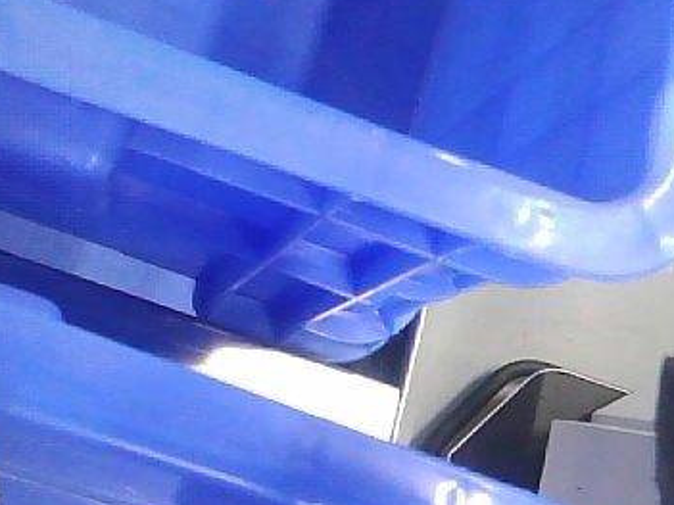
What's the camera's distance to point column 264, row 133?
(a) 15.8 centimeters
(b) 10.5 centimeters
a
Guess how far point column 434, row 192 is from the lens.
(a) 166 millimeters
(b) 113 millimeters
a
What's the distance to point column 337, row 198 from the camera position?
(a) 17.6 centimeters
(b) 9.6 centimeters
a
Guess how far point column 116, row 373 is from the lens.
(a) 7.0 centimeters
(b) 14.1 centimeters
b
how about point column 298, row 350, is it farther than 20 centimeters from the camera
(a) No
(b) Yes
b
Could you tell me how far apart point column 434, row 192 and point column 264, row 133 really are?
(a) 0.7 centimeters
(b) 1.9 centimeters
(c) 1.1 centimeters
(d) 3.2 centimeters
d
